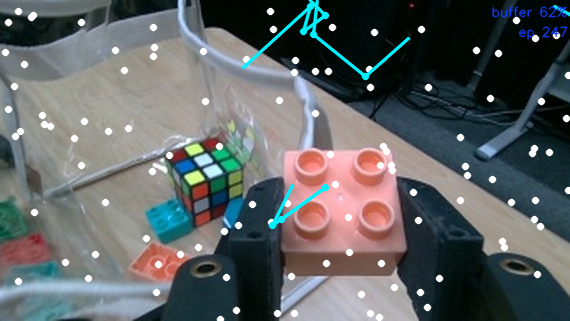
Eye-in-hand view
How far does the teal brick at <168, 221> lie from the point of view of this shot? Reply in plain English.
Maybe 0.335 meters.
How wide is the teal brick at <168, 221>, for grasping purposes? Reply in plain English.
Approximately 0.033 meters.
